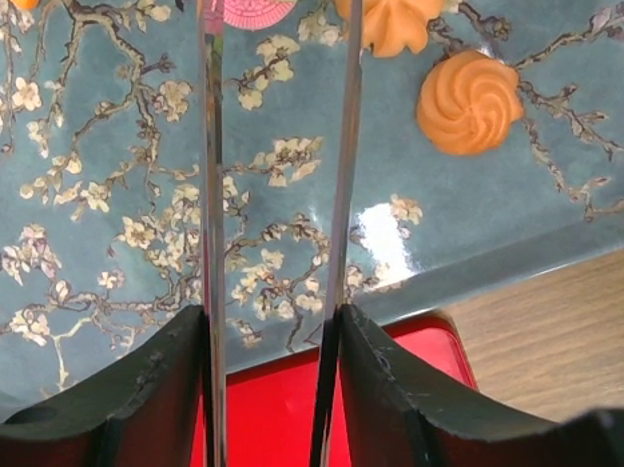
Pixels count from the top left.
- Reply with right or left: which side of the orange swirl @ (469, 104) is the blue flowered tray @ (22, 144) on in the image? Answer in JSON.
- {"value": "left"}
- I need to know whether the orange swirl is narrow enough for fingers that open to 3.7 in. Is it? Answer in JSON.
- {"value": true}
